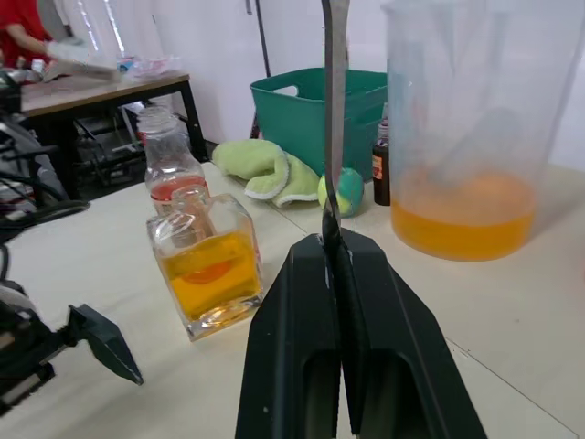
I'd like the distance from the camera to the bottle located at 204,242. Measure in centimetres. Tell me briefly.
Measured from the camera, the bottle located at 204,242 is 30.9 centimetres away.

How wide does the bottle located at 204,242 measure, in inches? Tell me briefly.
To fit around the bottle located at 204,242, the fingers should spread 3.4 inches.

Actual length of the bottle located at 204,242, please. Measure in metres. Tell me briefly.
The longest measurement of the bottle located at 204,242 is around 0.139 metres.

